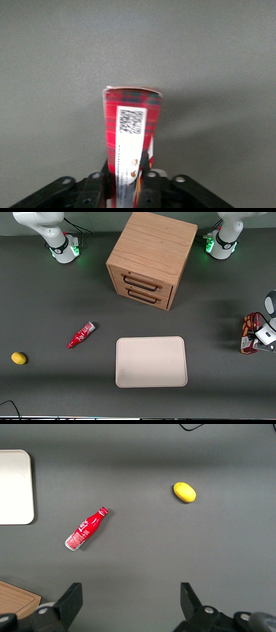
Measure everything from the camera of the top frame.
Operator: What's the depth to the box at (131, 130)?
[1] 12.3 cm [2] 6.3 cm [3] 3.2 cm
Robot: 1
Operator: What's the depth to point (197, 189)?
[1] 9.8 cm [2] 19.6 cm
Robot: 1
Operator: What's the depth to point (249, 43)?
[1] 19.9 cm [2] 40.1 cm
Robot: 1
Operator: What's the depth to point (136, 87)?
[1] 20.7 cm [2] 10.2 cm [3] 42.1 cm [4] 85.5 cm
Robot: 1
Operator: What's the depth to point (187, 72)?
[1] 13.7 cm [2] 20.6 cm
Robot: 2
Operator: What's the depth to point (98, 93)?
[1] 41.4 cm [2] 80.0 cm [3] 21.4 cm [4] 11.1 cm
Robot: 3
